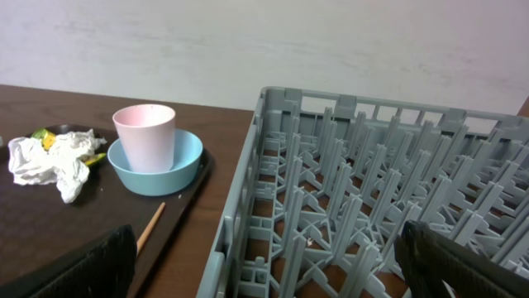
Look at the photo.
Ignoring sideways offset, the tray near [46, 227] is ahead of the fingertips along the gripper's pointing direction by 5.9 inches.
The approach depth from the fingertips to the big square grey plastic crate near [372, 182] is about 9.3 inches.
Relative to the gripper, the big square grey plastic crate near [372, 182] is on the right.
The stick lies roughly 9.1 inches from the fingertips.
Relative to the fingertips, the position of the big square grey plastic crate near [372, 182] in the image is higher.
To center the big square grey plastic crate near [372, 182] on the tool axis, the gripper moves 5.8 inches right and 4.7 inches down.
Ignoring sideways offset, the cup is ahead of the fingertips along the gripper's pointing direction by 8.8 inches.
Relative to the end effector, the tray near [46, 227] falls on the left.
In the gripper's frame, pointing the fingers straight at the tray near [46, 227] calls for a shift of 9.1 inches left and 4.9 inches down.
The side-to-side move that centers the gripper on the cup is 5.1 inches left.
